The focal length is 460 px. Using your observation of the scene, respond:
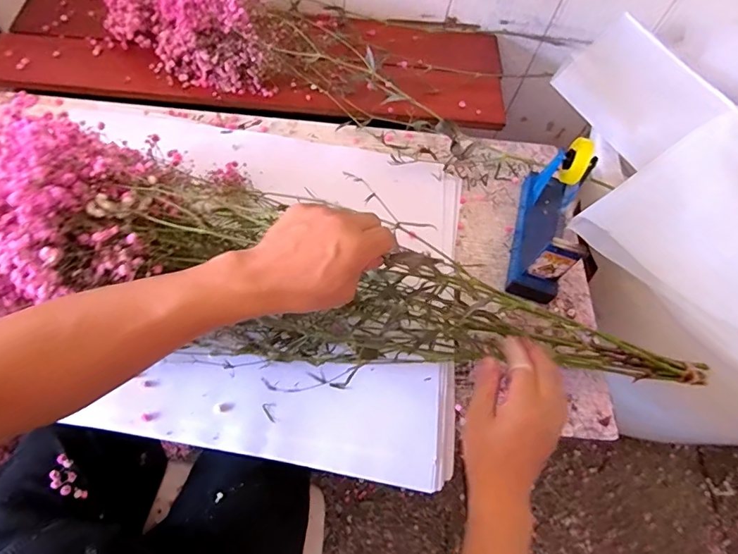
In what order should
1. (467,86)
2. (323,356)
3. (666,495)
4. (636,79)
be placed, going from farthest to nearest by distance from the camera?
(666,495) > (467,86) > (636,79) > (323,356)

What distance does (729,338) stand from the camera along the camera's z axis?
63.1 centimetres

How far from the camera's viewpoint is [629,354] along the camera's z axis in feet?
1.870

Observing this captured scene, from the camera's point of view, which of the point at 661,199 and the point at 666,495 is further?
the point at 666,495

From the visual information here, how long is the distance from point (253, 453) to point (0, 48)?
32.73 inches

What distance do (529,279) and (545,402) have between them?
0.235 meters

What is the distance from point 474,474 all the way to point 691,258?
45.0cm

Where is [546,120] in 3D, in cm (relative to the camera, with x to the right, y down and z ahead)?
(42.2, -37.6, 115.6)

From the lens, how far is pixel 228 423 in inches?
20.38

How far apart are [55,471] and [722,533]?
4.716 feet

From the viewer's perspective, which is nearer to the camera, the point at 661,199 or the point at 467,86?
the point at 661,199

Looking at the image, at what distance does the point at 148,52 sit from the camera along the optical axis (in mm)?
775

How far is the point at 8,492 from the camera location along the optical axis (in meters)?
0.524

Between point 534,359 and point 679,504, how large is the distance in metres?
1.048

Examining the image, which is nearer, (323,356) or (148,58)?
(323,356)

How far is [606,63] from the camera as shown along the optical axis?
719 millimetres

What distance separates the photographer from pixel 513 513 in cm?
41.0

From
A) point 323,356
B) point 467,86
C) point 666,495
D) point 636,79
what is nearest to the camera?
point 323,356

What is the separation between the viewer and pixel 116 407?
0.505 m

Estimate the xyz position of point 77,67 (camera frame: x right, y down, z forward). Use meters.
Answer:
(-0.515, -0.369, 0.770)

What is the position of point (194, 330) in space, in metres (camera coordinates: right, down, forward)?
(-0.134, 0.041, 0.340)

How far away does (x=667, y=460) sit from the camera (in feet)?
4.071

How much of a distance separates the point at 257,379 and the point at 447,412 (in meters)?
0.229
